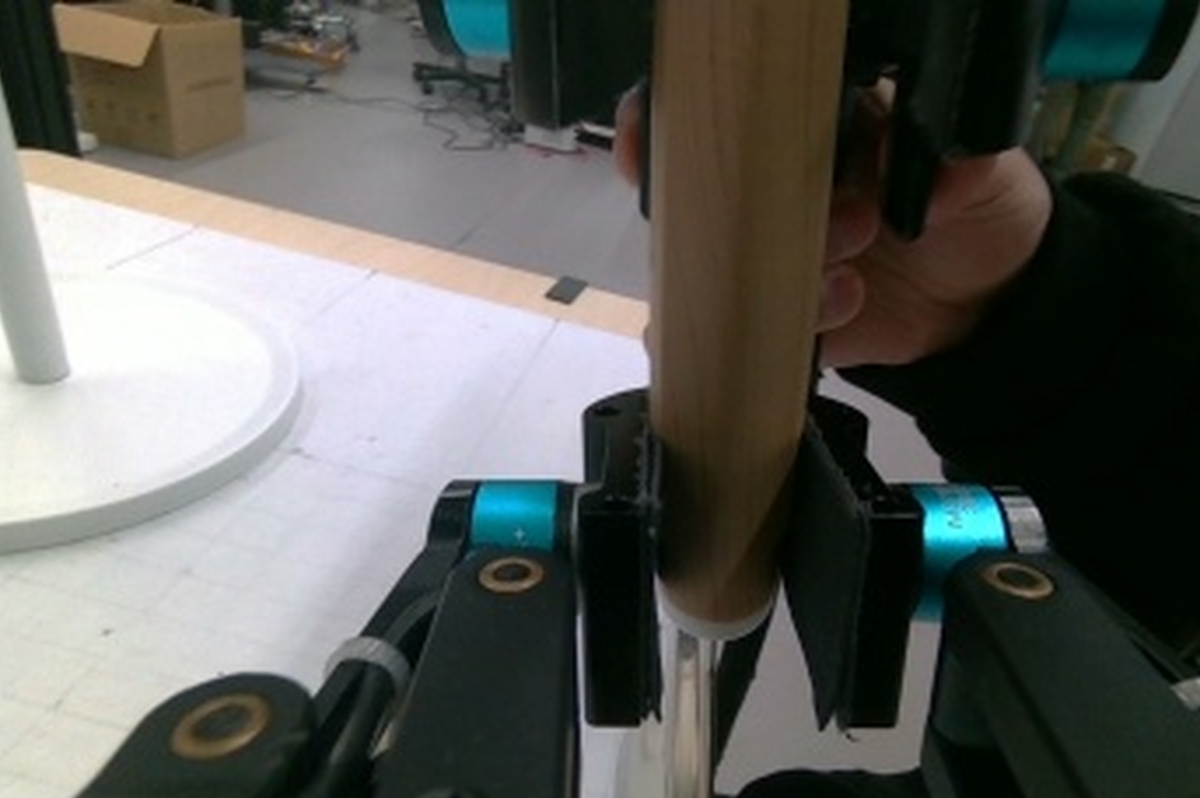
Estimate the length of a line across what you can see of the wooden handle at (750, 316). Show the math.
True size ≈ 1.8 cm
Edge pixels: (653, 310), (813, 321)
Size in the image = √((813 − 653)² + (321 − 310)²) = 160 px
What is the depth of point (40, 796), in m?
0.205
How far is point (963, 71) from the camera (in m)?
0.090
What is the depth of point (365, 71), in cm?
361.6
